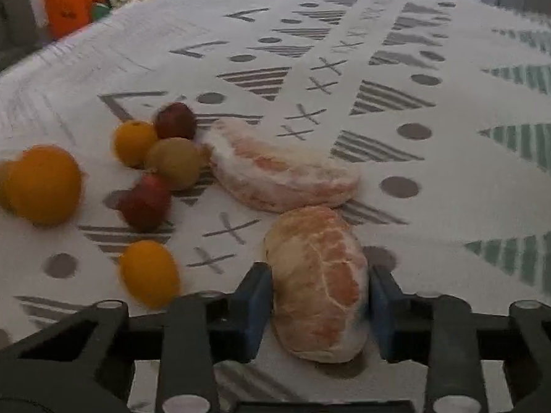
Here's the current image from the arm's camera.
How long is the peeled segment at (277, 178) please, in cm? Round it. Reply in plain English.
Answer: At its longest, the peeled segment at (277, 178) measures roughly 7 cm.
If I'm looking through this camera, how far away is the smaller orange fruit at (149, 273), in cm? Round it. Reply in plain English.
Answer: The camera sees the smaller orange fruit at (149, 273) at a depth of 16 cm.
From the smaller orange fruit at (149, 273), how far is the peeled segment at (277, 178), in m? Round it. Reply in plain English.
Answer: The Euclidean distance from the smaller orange fruit at (149, 273) to the peeled segment at (277, 178) measures 0.07 m.
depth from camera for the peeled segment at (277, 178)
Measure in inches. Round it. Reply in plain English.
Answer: In this image, the depth of the peeled segment at (277, 178) is roughly 8 in.
